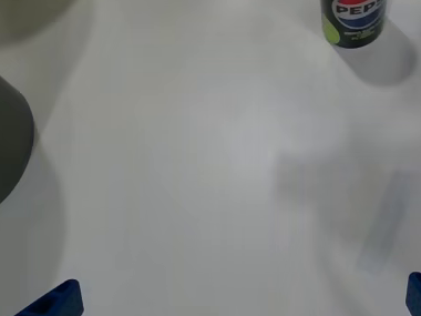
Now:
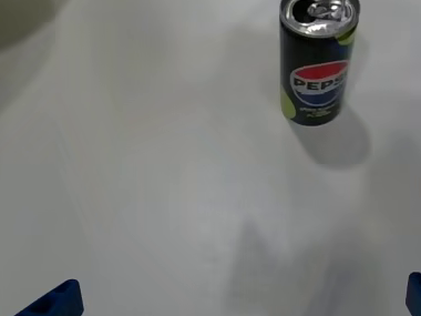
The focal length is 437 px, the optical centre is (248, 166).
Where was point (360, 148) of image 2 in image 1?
[407, 61]
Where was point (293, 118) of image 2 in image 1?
[337, 43]
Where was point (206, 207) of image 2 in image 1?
[270, 141]
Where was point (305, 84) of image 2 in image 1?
[347, 10]
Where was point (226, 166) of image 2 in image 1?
[282, 100]
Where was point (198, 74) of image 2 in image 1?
[239, 15]
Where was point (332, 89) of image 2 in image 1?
[375, 9]
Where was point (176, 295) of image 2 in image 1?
[259, 222]
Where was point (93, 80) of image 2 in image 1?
[141, 38]
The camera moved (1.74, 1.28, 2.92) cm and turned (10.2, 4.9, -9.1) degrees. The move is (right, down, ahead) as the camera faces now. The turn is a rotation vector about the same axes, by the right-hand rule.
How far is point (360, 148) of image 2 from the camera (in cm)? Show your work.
Match in image 1: (407, 61)
Lens distortion: small
Without the rotation = (407, 61) rotated by (-10.2, -4.9, 9.1) degrees = (371, 164)
Disparity in y = 164 − 148 = 16 px
Pixels from centre = 164 − 166 = -2 px
Depth = (focal length × move down − pixels from centre × move ahead) ÷ disparity = (437 × 1.28 − (-2) × 2.92) ÷ 16 = (559.36 − (-5.84)) ÷ 16 = 565.2 ÷ 16 = 35.3 cm
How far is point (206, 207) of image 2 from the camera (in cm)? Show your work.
Match in image 1: (270, 141)
Lens distortion: small
Without the rotation = (270, 141) rotated by (-10.2, -4.9, 9.1) degrees = (230, 220)
Disparity in x = 230 − 206 = 24 px
Pixels from centre = 230 − 248 = -18 px
Depth = (focal length × move right − pixels from centre × move ahead) ÷ disparity = (437 × 1.74 − (-18) × 2.92) ÷ 24 = (760.38 − (-52.56)) ÷ 24 = 812.94 ÷ 24 = 33.9 cm
